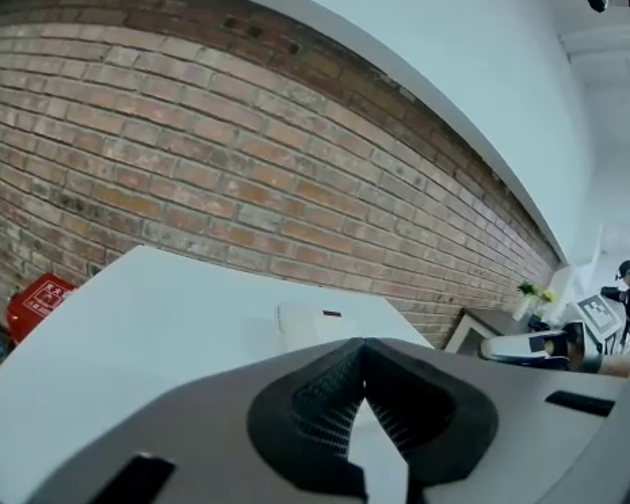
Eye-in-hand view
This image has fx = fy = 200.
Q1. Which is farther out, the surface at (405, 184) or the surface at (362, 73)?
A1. surface at (405, 184)

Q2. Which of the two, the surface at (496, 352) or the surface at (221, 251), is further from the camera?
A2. surface at (221, 251)

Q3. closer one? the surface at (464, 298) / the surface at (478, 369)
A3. surface at (478, 369)

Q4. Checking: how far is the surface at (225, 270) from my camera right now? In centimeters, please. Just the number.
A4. 55.3

